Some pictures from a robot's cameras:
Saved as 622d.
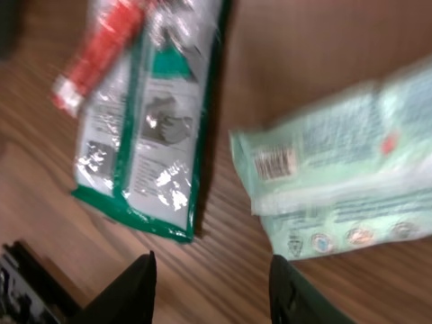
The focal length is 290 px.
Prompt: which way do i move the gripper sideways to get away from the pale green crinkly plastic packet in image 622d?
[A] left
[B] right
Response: A

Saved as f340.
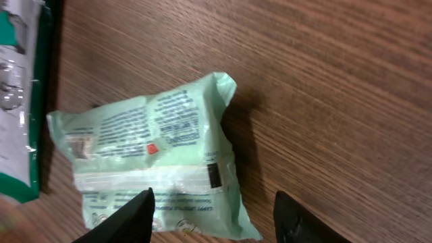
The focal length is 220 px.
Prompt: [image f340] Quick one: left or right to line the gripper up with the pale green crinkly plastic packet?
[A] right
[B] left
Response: B

